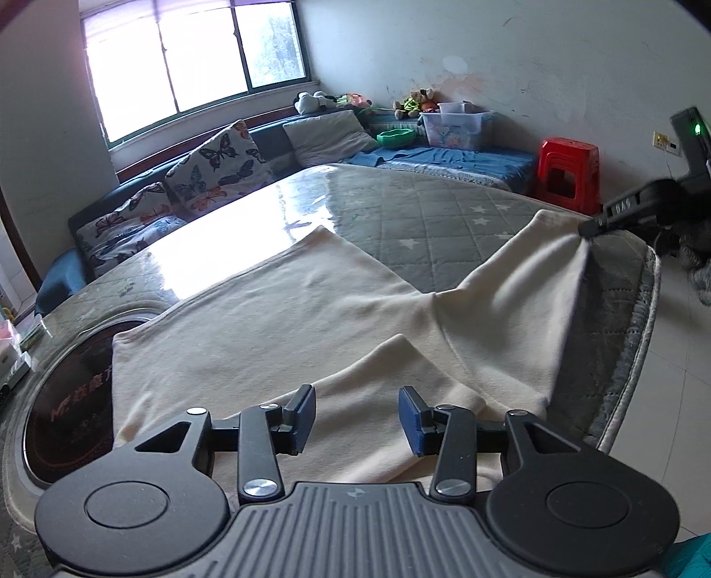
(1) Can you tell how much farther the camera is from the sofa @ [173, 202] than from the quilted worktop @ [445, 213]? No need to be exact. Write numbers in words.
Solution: One hundred twenty-eight centimetres
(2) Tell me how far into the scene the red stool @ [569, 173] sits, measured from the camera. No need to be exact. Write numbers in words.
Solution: One hundred thirty-nine centimetres
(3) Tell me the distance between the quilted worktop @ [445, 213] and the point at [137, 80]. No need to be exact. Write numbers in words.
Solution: Two hundred ninety-six centimetres
